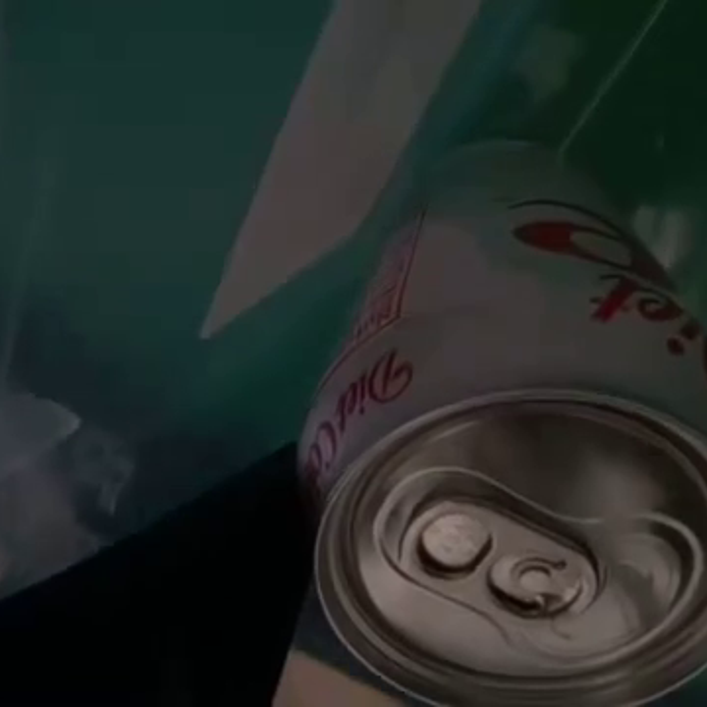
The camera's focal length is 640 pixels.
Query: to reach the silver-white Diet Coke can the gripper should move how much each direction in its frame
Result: Estimate: 0 inches to the right, 1 inch up and 1 inch back.
